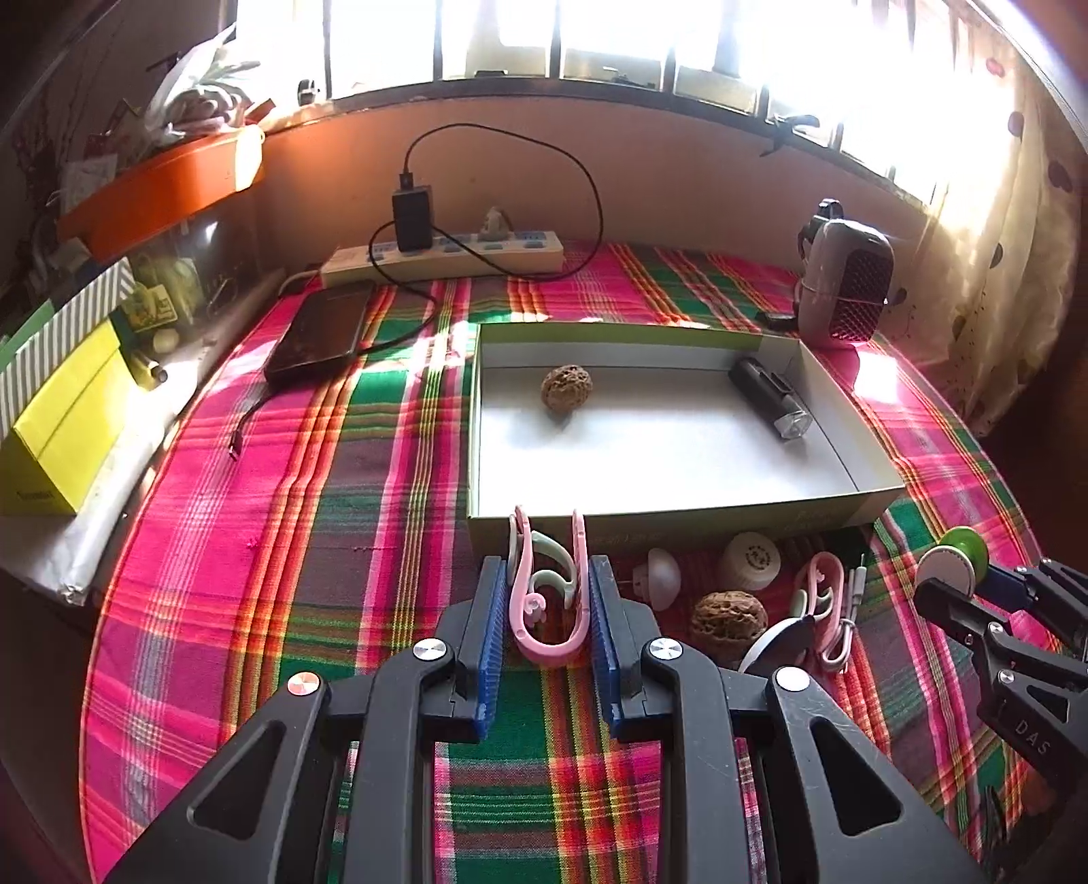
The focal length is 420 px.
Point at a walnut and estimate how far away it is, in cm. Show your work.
Position in the image: (568, 385)
Endpoints: (543, 400), (589, 376)
Span in pixels = √((589 − 543)² + (400 − 376)²) = 52 px
Real span ≈ 3.0 cm
Distance from the camera = focal length × real span ÷ span in pixels = 420 × 3.0 ÷ 52 = 24.2 cm
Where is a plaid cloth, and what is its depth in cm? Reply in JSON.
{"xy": [323, 551], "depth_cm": 17.8}
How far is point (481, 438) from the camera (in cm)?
22.8
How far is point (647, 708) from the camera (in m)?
0.064
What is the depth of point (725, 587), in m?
0.167
